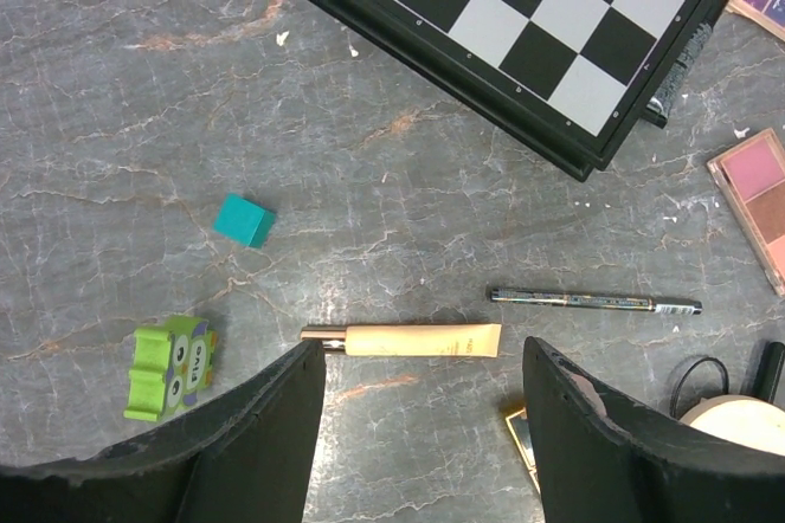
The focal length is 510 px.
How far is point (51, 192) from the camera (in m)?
0.328
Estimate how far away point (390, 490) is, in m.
0.338
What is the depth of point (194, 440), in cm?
7.7
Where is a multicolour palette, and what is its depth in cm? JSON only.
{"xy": [753, 170], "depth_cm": 33.9}
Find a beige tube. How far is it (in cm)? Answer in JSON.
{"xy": [470, 340], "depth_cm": 32.3}
